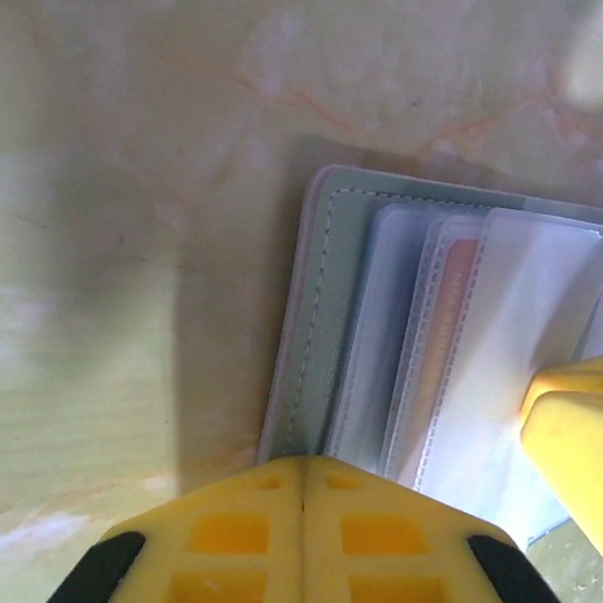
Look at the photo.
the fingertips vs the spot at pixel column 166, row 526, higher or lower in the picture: Higher
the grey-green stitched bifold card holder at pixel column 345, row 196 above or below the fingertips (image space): Above
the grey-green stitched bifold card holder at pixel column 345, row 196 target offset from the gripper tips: Right: 0.01m / up: 0.05m / forward: 0.01m
